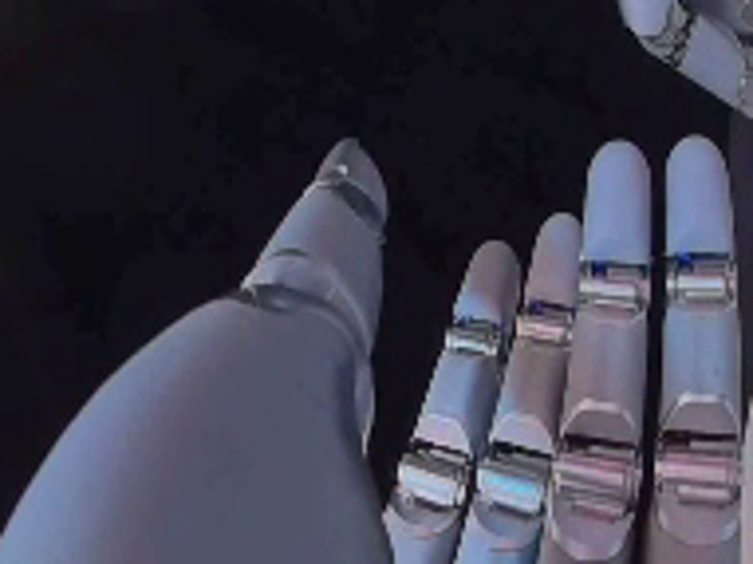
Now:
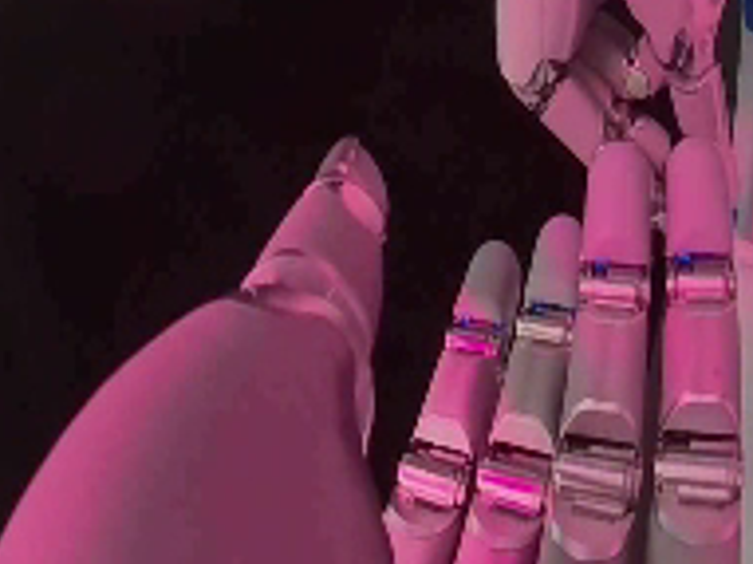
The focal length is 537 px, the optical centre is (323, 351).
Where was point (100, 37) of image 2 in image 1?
[116, 91]
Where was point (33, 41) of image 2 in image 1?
[48, 93]
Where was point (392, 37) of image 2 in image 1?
[413, 93]
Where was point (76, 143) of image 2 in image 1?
[92, 200]
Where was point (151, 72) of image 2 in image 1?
[168, 129]
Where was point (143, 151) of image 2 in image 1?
[160, 211]
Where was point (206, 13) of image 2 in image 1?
[223, 68]
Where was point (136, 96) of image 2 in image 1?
[152, 153]
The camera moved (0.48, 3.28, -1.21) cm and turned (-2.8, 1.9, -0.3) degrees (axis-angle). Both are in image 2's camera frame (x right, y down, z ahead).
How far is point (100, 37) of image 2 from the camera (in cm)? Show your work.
Match in image 1: (116, 91)
Lens distortion: too large to triangulate
Depth ≈ 75.1 cm
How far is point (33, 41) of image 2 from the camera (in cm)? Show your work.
Match in image 1: (48, 93)
Lens distortion: too large to triangulate
Depth ≈ 79.4 cm
